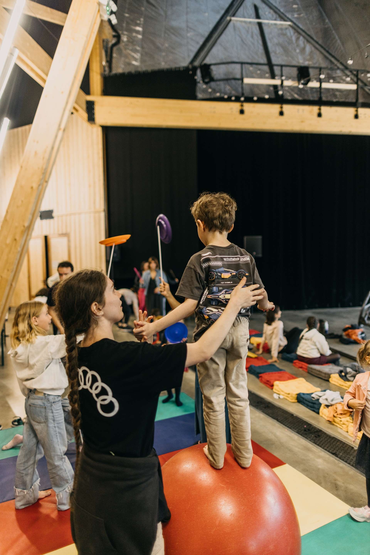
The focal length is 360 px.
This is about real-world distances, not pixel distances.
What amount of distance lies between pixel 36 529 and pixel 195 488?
163 cm

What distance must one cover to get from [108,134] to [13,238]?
7265 mm

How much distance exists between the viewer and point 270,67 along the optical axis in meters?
9.06

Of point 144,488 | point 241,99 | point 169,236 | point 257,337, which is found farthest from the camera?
point 241,99

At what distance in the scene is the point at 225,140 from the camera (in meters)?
11.1

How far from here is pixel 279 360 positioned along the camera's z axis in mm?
6785

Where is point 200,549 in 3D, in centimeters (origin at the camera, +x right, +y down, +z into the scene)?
(7, 120, 162)

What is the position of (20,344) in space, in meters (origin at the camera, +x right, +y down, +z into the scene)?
(-1.19, 0.49, 2.63)

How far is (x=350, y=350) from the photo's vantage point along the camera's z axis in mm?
7340

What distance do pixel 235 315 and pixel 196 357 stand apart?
0.24 meters

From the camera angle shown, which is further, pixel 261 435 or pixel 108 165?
pixel 108 165

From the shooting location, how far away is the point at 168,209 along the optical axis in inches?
400

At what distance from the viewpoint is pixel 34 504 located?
2.95m

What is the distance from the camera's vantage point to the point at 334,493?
3.16 meters

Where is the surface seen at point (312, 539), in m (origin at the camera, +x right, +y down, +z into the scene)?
(0.89, 1.84, 2.56)

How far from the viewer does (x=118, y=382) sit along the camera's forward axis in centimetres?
120

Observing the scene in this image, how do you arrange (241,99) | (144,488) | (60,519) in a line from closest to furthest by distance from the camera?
(144,488) → (60,519) → (241,99)

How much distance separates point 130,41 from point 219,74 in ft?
8.40

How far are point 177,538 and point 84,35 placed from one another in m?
4.52

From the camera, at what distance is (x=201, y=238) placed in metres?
1.98

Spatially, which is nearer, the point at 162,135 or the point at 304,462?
the point at 304,462

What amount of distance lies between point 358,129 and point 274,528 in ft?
35.4

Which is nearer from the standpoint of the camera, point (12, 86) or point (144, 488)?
point (144, 488)
